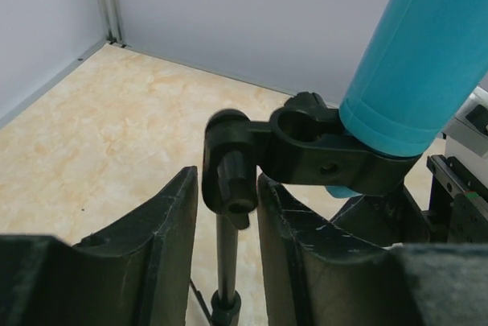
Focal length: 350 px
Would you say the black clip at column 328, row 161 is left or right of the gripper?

Right, no doubt.

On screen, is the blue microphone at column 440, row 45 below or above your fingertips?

In the frame, the blue microphone at column 440, row 45 is above the fingertips.

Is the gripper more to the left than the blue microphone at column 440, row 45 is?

Yes.

